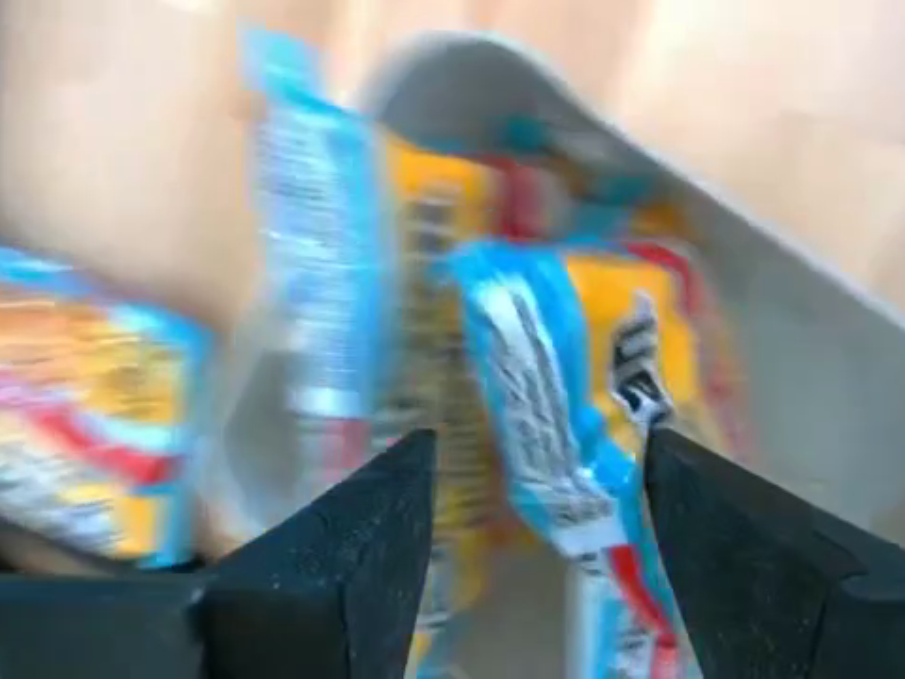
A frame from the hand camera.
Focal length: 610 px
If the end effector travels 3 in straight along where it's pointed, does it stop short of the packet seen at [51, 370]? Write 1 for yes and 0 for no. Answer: 1
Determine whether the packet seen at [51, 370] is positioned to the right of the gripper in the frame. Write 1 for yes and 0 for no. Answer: 0
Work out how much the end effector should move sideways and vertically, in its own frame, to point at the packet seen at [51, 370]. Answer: 6.9 in to the left, 1.3 in down
